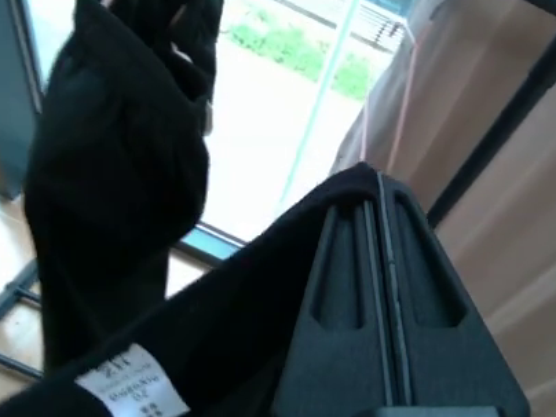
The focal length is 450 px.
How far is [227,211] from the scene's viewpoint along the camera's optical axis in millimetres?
1462

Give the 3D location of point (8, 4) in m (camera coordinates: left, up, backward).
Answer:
(0.609, 0.466, -1.093)

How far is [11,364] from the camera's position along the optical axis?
3.624 ft

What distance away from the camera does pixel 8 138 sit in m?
1.304

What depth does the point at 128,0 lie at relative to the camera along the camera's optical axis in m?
0.392

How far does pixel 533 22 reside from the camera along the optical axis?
0.464 m

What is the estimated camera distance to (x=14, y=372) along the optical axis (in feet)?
3.638

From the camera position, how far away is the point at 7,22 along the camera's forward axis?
1.113 metres

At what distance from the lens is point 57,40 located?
46.15 inches

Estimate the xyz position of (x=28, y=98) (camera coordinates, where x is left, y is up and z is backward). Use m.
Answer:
(0.671, 0.299, -1.294)

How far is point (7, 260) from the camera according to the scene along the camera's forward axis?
127.6cm

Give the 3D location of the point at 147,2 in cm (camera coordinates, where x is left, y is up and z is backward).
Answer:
(11.3, 18.2, -40.8)
